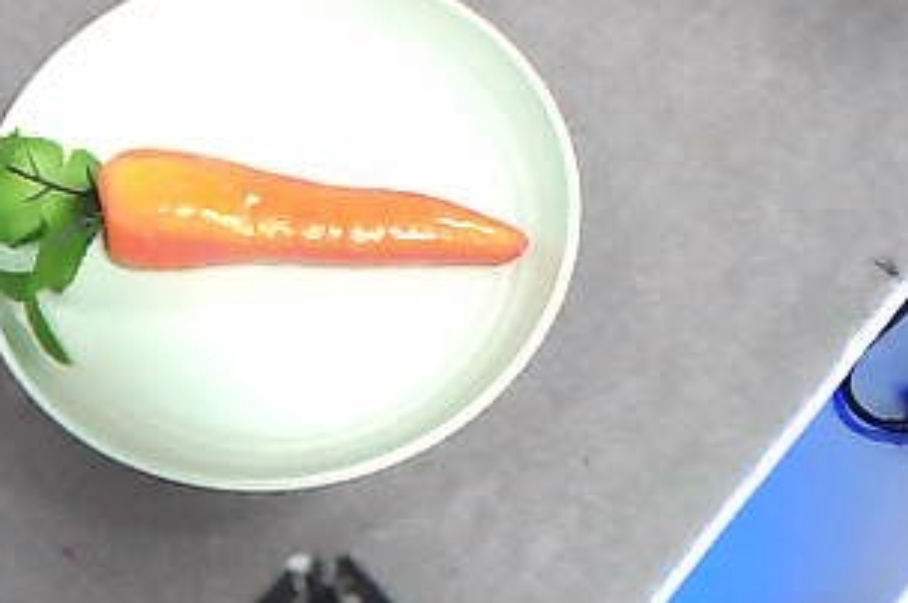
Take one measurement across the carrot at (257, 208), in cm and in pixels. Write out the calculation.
Actual size ≈ 12.3 cm
Edge pixels: (103, 208), (473, 208)
Size in pixels = 473 − 103 = 370 px
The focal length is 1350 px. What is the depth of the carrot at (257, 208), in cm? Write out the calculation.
Distance from the camera = focal length × actual size / size in pixels = 1350 × 12.3 / 370 = 44.9 cm
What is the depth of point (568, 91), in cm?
48.7
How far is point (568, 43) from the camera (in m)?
0.495
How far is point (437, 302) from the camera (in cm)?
45.1
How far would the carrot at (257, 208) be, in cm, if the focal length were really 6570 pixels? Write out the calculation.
Distance from the camera = focal length × actual size / size in pixels = 6570 × 12.3 / 370 = 218.4 cm
